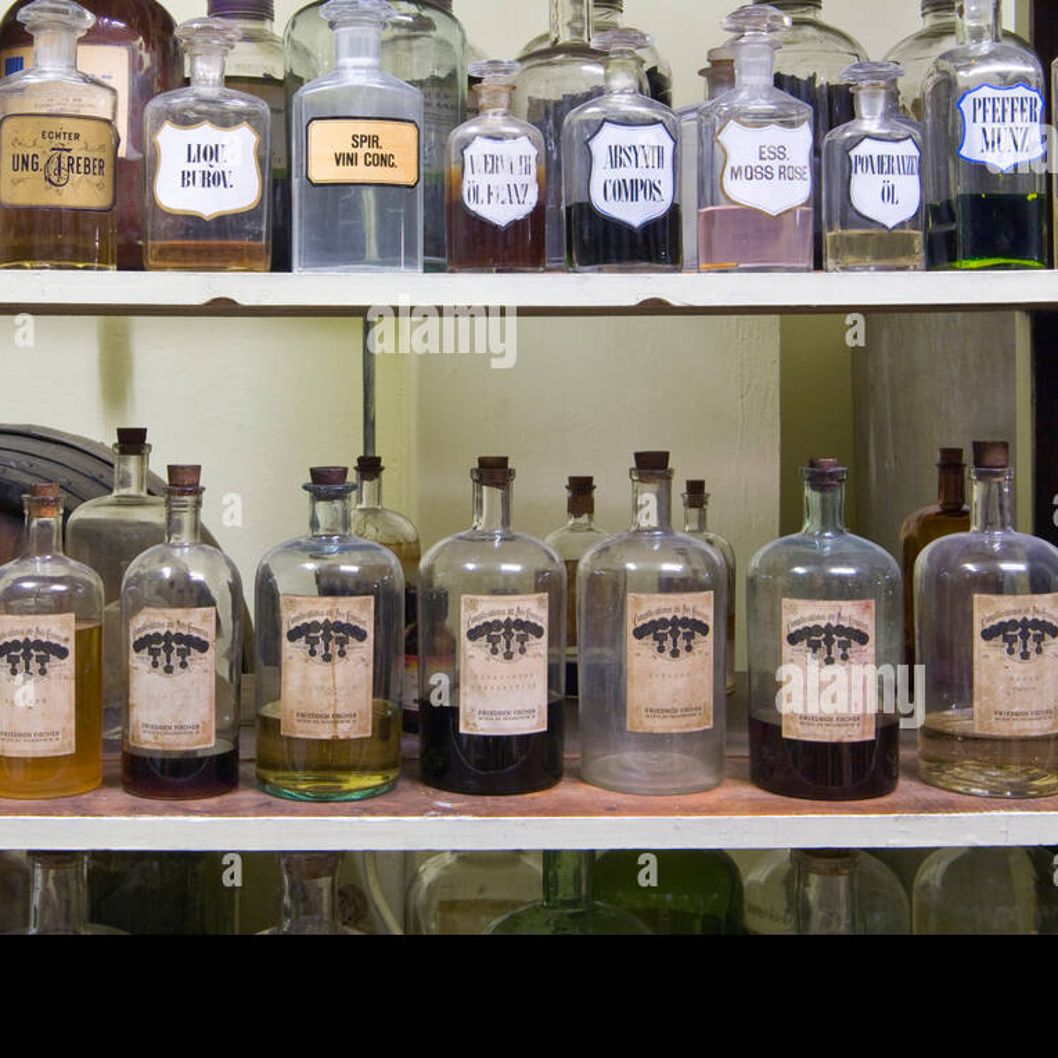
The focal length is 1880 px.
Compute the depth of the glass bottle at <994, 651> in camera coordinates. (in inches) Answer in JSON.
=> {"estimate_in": 52.7}
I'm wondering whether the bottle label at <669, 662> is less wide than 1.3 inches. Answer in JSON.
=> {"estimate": false}
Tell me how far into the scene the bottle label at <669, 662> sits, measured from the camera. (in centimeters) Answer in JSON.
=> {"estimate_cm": 133.9}
